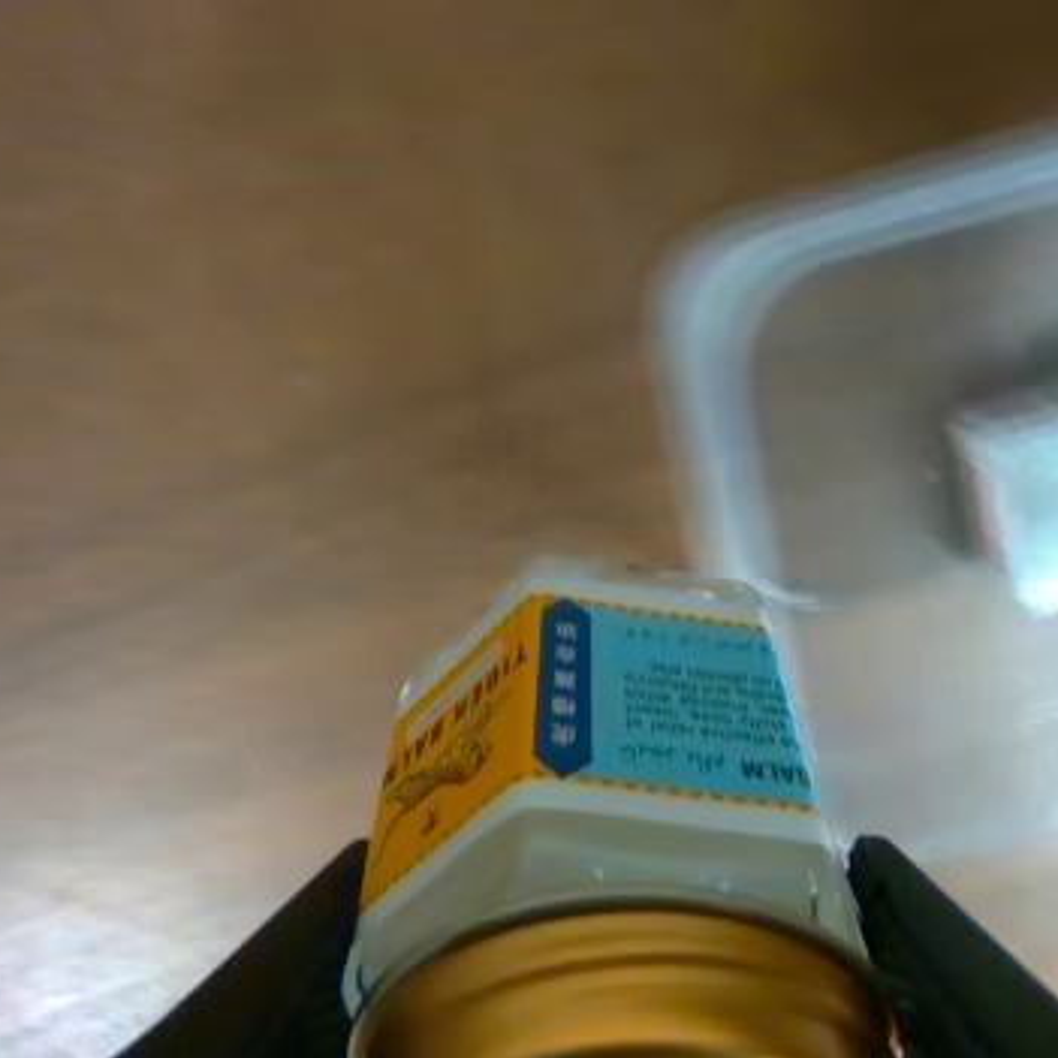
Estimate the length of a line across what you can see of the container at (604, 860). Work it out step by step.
True size ≈ 3.6 cm
Edge pixels: (378, 821), (821, 821)
Size in pixels = 821 - 378 = 443 px
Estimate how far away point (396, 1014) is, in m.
0.066
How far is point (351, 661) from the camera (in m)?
0.279
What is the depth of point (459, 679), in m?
0.090
